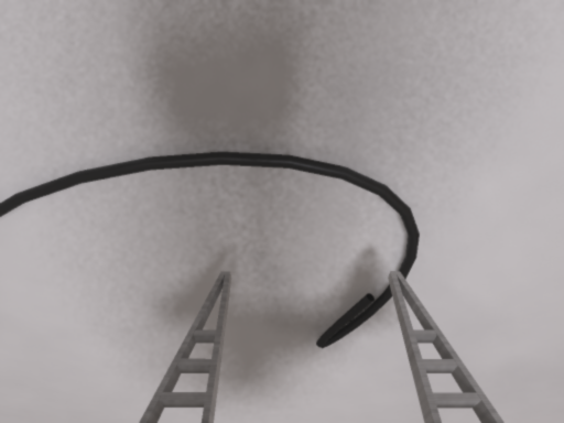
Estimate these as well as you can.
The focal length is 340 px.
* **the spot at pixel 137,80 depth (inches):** 4
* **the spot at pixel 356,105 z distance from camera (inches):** 4
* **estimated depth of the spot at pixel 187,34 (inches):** 4
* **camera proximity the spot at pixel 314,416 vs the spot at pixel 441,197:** spot at pixel 441,197
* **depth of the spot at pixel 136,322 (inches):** 8
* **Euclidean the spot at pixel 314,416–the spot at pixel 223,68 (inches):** 13
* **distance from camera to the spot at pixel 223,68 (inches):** 4
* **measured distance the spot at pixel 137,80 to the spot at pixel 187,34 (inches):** 1
